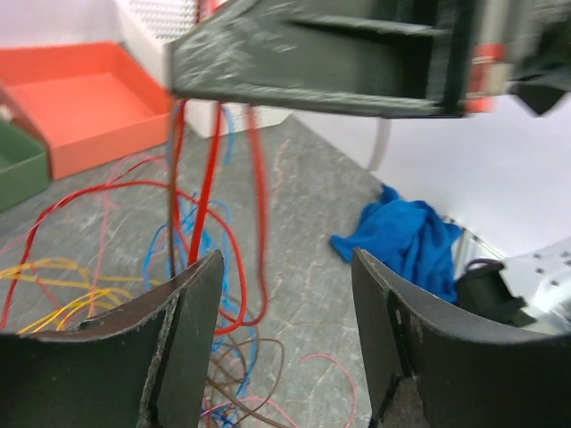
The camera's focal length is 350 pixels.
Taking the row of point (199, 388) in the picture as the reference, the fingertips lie above it.
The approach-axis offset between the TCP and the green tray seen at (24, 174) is 0.188 m.
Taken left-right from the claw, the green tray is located 0.282 m to the left.
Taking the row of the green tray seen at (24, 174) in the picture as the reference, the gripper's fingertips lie below it.
